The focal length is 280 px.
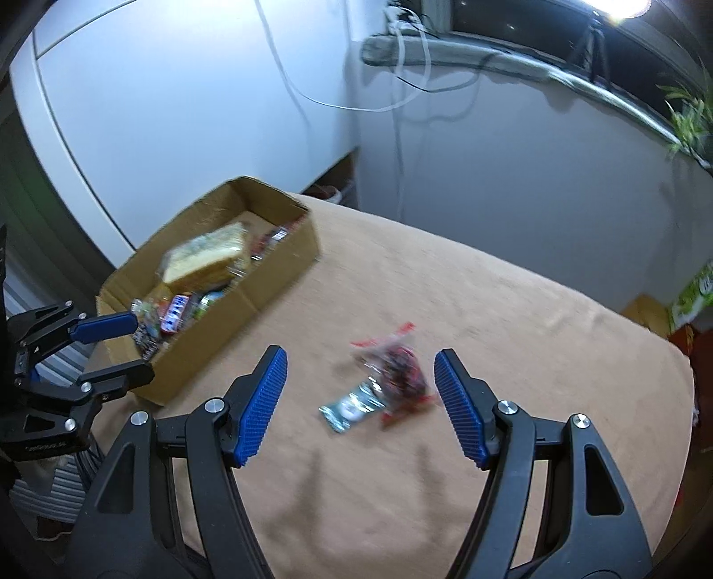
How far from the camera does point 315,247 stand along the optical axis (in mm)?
293

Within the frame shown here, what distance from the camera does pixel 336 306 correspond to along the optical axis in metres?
0.270

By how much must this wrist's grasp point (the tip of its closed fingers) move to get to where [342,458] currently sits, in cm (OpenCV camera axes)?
(-1.4, 10.3, 5.6)

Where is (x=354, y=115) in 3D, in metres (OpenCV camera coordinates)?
(-0.010, -0.454, 0.649)

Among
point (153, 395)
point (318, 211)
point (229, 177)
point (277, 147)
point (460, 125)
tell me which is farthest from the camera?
point (460, 125)

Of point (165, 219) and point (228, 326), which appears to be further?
point (165, 219)

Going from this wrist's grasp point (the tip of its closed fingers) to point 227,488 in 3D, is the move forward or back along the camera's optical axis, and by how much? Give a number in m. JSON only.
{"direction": "back", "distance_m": 0.085}

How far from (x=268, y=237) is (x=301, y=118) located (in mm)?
374

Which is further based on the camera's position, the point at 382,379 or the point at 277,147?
the point at 277,147

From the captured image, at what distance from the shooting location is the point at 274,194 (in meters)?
0.301

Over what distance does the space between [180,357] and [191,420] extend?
175mm

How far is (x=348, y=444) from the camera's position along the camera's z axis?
0.192 metres

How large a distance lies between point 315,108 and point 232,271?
457mm

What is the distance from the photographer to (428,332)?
24.4cm

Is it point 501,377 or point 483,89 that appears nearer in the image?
point 501,377

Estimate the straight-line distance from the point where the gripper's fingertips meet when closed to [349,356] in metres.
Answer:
0.113

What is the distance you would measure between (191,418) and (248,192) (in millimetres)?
341

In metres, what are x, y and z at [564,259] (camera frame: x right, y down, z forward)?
(0.565, -0.062, 0.599)

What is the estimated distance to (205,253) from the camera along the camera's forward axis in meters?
0.262

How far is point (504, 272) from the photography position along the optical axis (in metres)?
0.275

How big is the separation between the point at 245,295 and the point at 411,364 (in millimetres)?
155

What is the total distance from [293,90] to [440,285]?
1.559 ft

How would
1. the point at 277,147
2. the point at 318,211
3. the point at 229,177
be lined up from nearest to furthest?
the point at 318,211
the point at 229,177
the point at 277,147

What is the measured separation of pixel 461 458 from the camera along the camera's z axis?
17.5 centimetres

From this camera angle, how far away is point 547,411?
0.602ft

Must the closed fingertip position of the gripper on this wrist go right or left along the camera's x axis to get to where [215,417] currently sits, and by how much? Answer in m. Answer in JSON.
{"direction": "left", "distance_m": 0.044}

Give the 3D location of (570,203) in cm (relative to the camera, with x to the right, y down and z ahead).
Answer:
(50.3, -18.6, 48.9)
